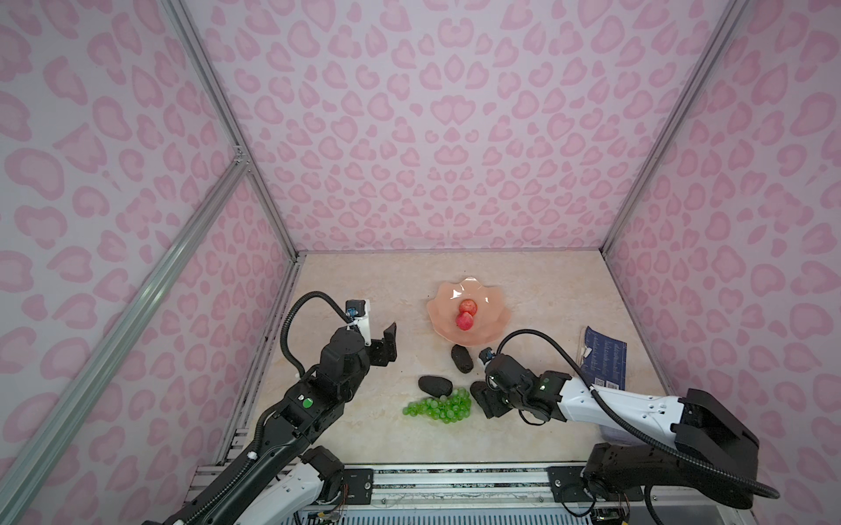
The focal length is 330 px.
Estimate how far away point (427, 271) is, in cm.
118.2
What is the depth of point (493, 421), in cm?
84.6
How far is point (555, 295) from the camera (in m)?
1.10
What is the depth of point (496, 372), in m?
0.66
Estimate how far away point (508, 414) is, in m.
0.85
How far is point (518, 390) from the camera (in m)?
0.64
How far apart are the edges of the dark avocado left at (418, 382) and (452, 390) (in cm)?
9.4
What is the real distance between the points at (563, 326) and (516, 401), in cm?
43.3
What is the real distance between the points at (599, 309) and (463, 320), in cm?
46.2
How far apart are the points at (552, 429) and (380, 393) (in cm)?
45.4
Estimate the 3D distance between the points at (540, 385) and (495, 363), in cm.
9.9
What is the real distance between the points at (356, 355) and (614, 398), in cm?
41.8
